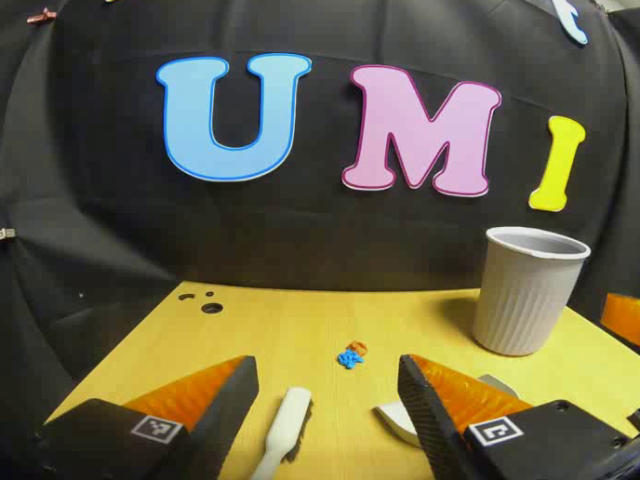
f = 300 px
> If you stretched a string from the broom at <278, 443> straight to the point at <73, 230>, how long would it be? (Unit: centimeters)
Around 76.1 centimeters.
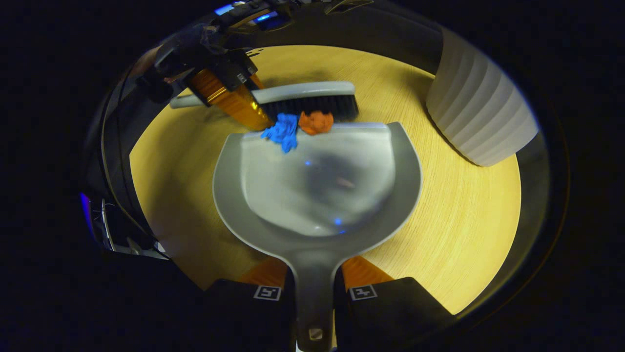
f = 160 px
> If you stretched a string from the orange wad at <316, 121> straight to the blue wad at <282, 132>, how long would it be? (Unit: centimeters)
Around 4.1 centimeters.
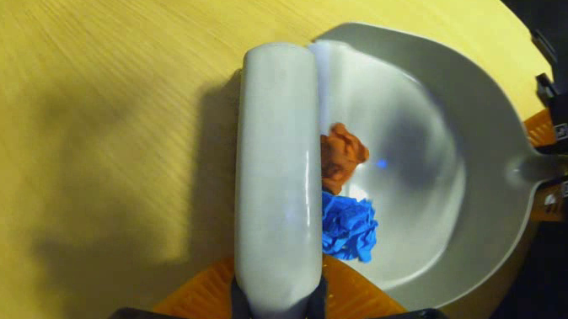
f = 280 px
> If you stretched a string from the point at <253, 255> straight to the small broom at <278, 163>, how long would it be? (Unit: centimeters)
Around 4.5 centimeters.
